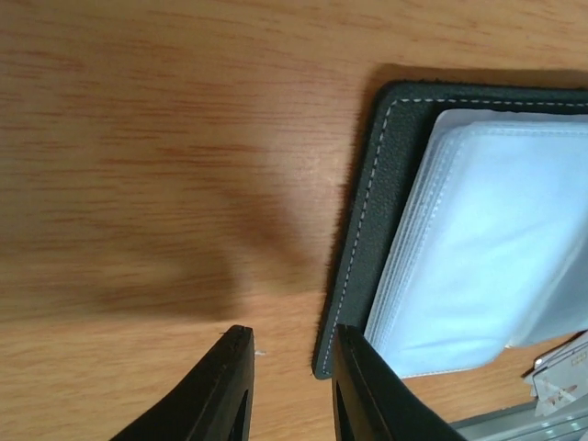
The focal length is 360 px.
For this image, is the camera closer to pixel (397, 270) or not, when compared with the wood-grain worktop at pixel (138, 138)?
No.
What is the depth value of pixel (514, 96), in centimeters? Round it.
8
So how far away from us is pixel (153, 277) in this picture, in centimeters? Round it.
9
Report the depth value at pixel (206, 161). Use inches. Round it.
3
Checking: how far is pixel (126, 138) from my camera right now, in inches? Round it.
3
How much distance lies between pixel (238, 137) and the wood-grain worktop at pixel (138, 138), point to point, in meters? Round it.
0.02
